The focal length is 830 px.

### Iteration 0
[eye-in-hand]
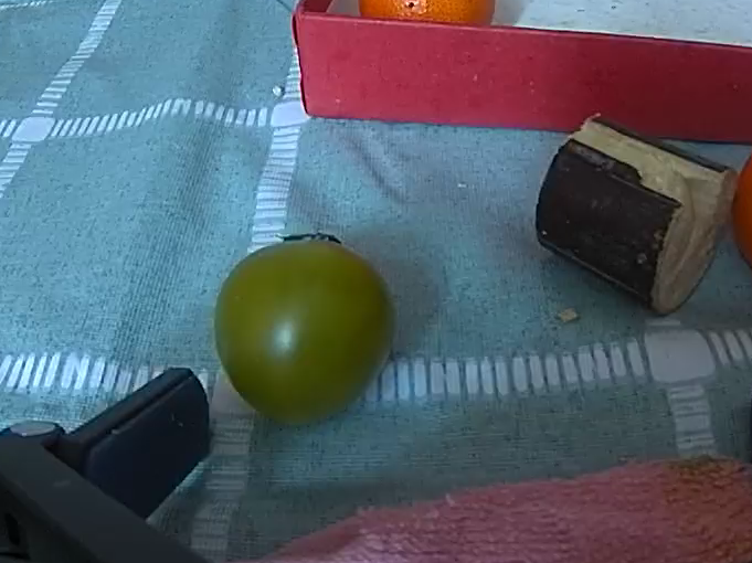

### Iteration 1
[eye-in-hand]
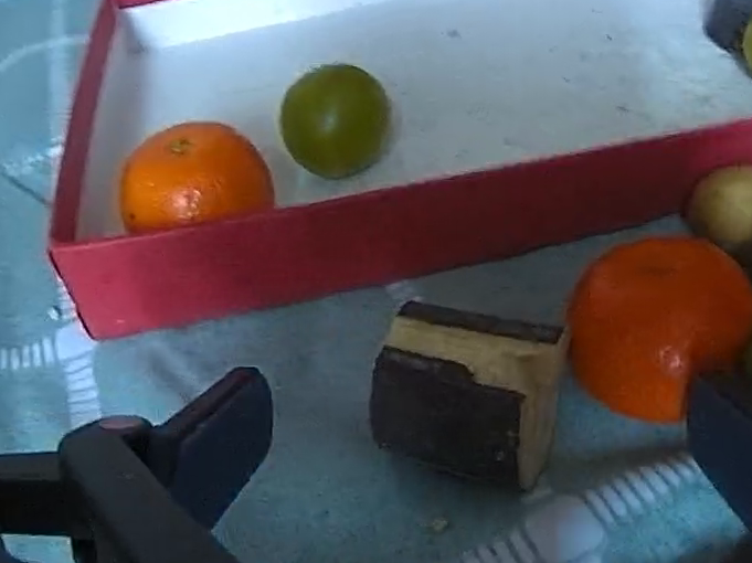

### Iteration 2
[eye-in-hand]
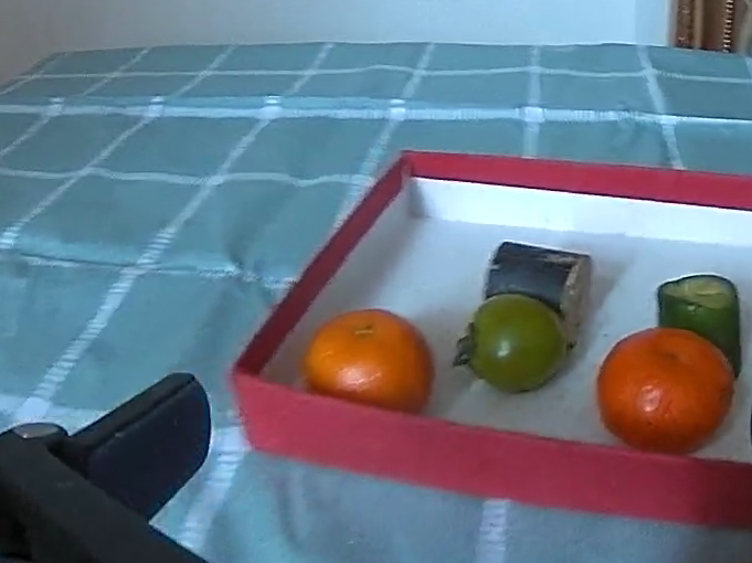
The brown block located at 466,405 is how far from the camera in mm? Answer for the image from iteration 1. Around 153 mm
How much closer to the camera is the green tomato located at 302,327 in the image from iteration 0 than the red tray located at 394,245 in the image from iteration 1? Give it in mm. 71 mm
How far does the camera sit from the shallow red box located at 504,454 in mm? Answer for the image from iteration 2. Around 226 mm
